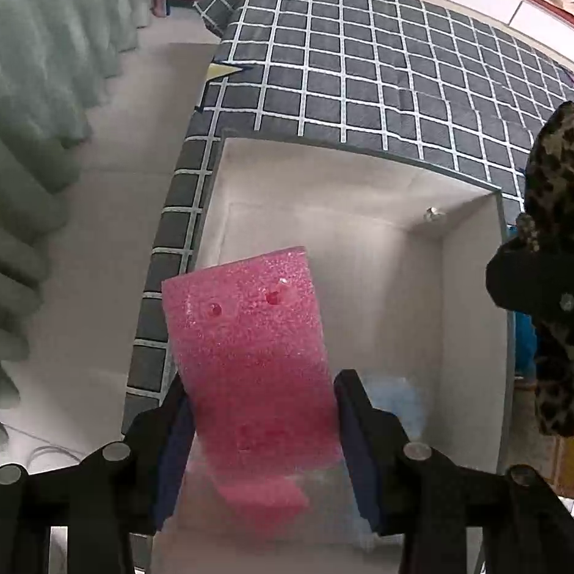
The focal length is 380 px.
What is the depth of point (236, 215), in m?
0.311
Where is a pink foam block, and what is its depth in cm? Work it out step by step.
Position in the image: (242, 322)
Opposite edges: (184, 384), (325, 353)
Apparent size = √((325 − 184)² + (384 − 353)²) = 144 px
Physical size ≈ 4.1 cm
Depth = focal length × physical size / apparent size = 380 × 4.1 / 144 = 10.8 cm
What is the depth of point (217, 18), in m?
0.504
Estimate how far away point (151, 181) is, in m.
0.928
